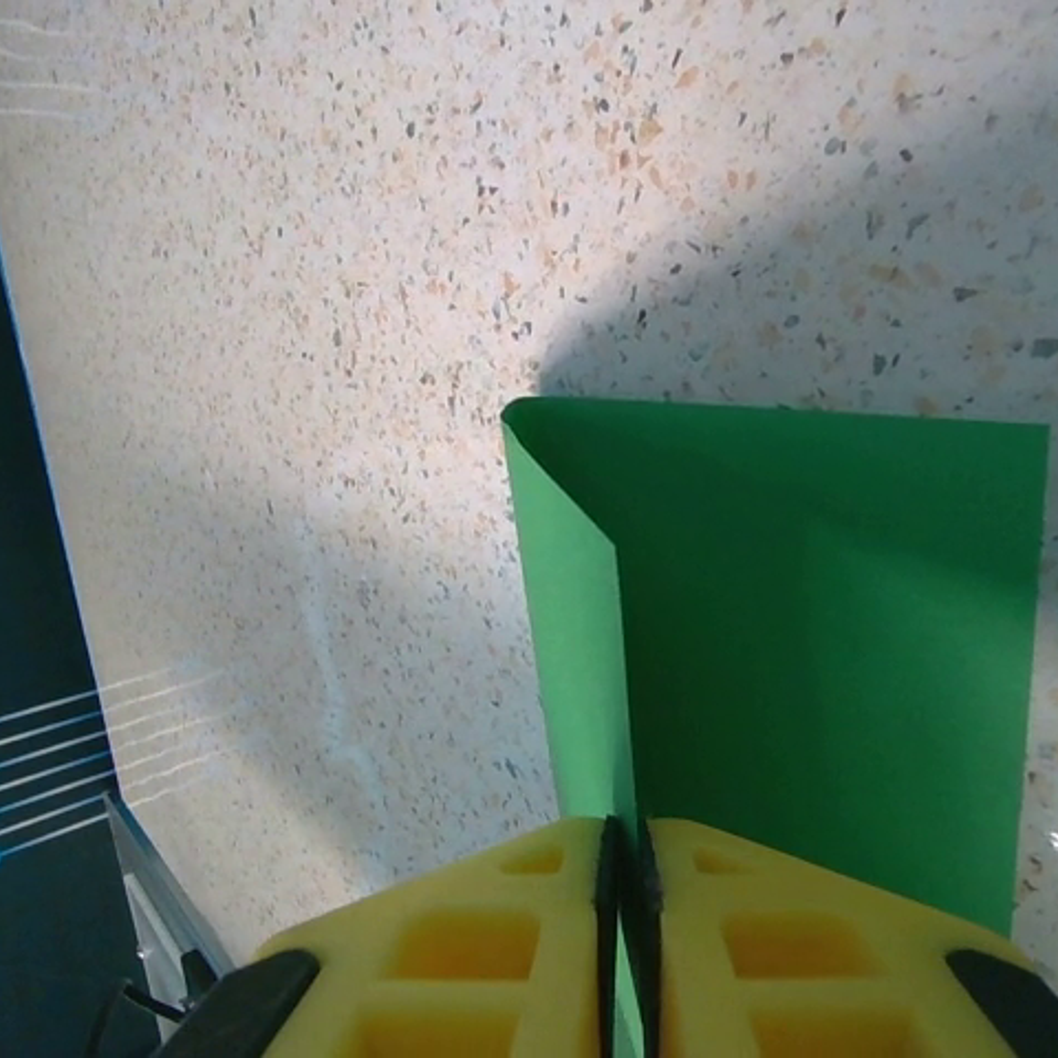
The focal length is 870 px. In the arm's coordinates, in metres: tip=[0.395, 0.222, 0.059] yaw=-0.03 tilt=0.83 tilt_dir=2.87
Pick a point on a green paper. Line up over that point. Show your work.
Green paper: pixel (783, 600)
Going straight down, the gripper lands at: (864, 714)
Error right in the picture ≈ -0.014 m
Error up in the picture ≈ 0.014 m
Picture right, in the arm's axes = (cos(yaw), sin(yaw)) = (cos(-0.03), sin(-0.03)) = (1.000, -0.030)
Picture up, in the arm's axes = (-sin(yaw), cos(yaw)) = (0.030, 1.000)
Move = error right × picture right + error up × picture up = -0.014 × (1.000, -0.030) + 0.014 × (0.030, 1.000) = (-0.014, 0.014) m
New position = tip + move = (0.395, 0.222) + (-0.014, 0.014) = (0.381, 0.236) m
Length of the move = √((-0.014)² + 0.014²) = 0.01980 m
Already lined up (within 0.02 m)? 0.01980 < 0.02, so yes
